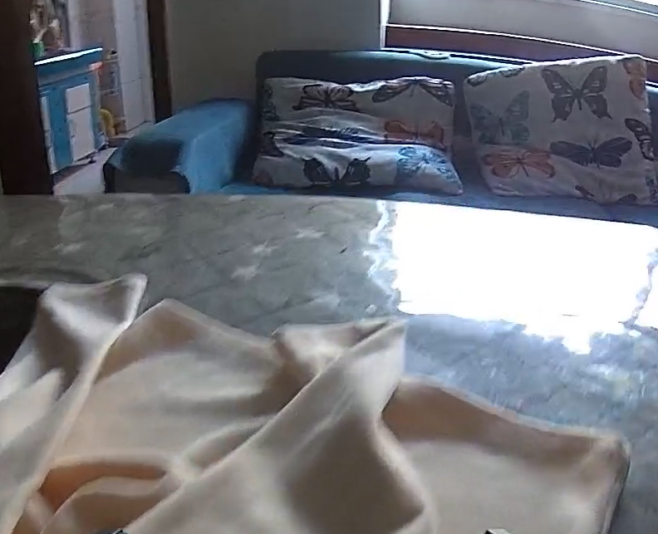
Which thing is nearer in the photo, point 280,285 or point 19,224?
point 280,285

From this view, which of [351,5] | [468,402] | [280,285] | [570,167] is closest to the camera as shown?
[468,402]

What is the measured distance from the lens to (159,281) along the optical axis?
0.447 metres

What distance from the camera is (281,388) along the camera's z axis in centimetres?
31.3

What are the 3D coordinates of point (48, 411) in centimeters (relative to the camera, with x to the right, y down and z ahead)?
(-12.7, 6.1, 25.3)

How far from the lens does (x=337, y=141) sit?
1789mm

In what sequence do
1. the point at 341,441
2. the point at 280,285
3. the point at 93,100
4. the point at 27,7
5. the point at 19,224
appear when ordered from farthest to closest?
1. the point at 93,100
2. the point at 27,7
3. the point at 19,224
4. the point at 280,285
5. the point at 341,441

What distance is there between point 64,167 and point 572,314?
333.2cm

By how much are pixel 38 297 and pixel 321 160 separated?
4.386 feet

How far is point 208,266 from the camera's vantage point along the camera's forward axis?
1.546 feet

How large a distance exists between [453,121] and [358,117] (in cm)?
30.3

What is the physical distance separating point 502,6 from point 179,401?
261.4 centimetres

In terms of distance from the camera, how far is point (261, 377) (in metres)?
0.324

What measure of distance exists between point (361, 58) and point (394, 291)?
5.592ft

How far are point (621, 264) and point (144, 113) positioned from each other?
447.6 cm

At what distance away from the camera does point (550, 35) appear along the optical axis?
8.074 feet

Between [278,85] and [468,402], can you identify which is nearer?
[468,402]

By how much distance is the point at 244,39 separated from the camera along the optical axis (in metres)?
2.110

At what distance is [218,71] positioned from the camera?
2.164m

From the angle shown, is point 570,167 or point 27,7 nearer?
point 570,167

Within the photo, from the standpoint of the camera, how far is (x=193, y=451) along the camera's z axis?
26.8cm

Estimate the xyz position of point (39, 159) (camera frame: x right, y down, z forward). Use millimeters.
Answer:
(-1302, -538, 2593)

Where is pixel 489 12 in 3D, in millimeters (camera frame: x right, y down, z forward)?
(691, -1130, 2478)
